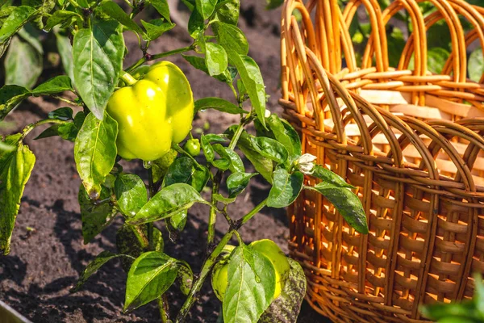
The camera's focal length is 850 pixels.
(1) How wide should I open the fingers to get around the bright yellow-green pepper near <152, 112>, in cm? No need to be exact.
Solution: 7 cm or so.
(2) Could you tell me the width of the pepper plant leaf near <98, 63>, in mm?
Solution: It measures about 41 mm.
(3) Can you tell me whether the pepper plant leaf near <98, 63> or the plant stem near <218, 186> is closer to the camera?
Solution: The pepper plant leaf is closer to the camera.
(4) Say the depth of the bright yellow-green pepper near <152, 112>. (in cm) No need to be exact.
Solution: That's 75 cm.
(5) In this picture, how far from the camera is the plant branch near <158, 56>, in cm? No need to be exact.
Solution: Somewhere near 75 cm.
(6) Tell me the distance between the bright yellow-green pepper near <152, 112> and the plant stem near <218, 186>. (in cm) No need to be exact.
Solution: Estimated: 13 cm.
